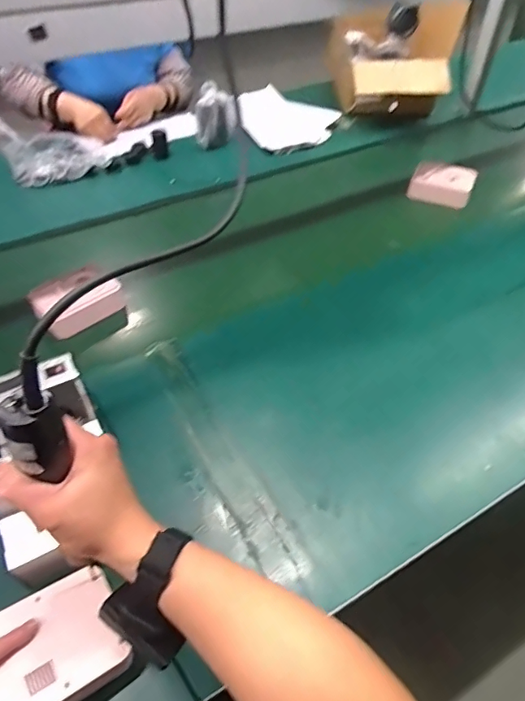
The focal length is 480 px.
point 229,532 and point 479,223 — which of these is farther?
point 479,223

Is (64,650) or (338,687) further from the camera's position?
(64,650)

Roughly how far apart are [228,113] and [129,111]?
0.291 metres

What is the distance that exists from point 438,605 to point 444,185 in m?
0.931

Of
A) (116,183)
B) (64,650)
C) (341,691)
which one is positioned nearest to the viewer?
(341,691)

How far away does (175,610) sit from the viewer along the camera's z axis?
36.3 cm

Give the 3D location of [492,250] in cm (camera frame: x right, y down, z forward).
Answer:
(43.0, -18.6, 90.3)

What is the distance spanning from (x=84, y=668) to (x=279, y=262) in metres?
0.715

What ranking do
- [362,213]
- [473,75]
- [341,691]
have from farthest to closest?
1. [473,75]
2. [362,213]
3. [341,691]

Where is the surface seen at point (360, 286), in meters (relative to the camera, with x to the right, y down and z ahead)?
(0.176, -0.115, 0.871)

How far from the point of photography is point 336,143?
1.207 m

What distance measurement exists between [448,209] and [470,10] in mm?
522

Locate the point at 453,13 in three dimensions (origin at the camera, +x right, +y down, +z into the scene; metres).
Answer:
(0.457, -0.804, 1.159)

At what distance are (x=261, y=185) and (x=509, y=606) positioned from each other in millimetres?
1143

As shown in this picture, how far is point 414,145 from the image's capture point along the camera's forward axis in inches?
48.97

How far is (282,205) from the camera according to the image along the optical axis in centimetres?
114.1

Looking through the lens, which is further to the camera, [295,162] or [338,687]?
[295,162]

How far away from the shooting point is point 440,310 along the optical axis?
84.2 centimetres

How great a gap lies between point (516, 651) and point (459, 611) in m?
0.147

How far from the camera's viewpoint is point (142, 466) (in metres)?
0.611

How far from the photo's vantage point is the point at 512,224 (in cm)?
100.4

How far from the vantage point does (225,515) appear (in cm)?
56.8

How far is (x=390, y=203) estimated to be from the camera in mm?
1042
